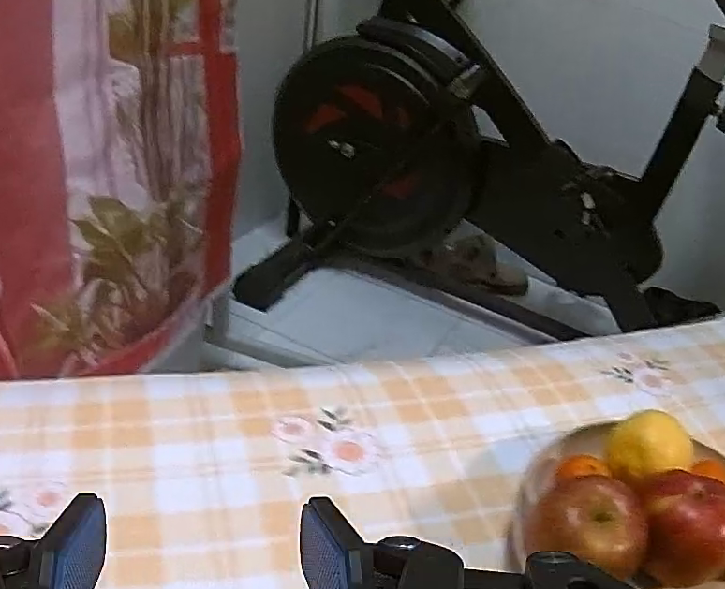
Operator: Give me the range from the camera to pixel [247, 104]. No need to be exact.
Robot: 1.52 metres
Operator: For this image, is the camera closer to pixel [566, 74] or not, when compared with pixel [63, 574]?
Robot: no
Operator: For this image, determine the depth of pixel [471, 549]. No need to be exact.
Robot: 0.37 metres
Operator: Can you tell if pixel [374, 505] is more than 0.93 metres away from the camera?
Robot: no
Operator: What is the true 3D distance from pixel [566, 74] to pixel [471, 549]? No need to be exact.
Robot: 1.30 metres
